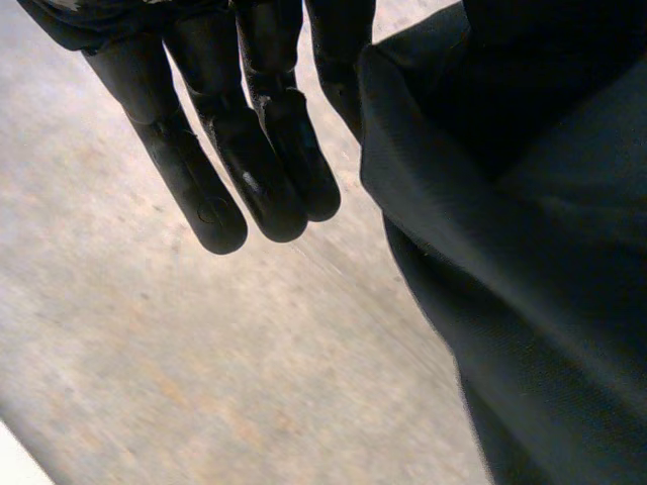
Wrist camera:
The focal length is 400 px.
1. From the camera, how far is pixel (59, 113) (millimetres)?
788 millimetres.
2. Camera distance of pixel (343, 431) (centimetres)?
68.3 centimetres.
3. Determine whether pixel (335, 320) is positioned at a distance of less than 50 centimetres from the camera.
Nope.
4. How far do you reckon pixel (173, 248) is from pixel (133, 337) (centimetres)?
17.4 centimetres.
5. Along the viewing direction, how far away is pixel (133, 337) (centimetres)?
70.0 centimetres.
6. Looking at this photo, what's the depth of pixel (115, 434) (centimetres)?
66.3 centimetres.
